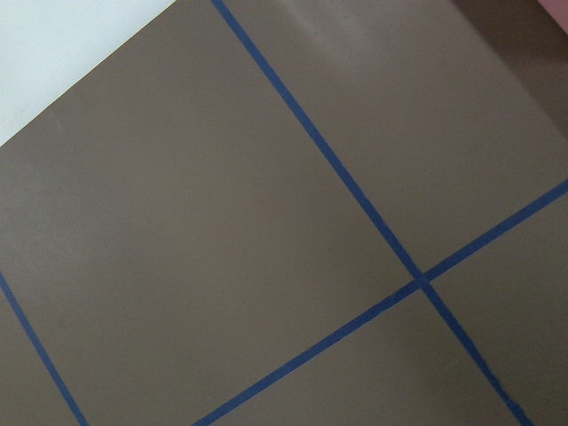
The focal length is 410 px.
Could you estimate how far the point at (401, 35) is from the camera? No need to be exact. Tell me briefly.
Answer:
About 16 inches from the camera.
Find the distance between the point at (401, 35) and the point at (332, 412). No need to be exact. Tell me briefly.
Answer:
They're about 15 inches apart.
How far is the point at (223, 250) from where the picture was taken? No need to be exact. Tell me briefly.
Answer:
About 17 inches from the camera.
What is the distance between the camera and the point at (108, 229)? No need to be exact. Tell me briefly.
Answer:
Roughly 18 inches from the viewpoint.
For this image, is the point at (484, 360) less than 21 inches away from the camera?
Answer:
Yes.
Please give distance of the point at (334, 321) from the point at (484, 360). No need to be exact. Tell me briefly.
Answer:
6 inches
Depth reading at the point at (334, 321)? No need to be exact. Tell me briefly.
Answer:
Close to 17 inches.
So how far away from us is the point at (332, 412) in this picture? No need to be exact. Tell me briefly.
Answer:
The camera is 16 inches from the point at (332, 412).
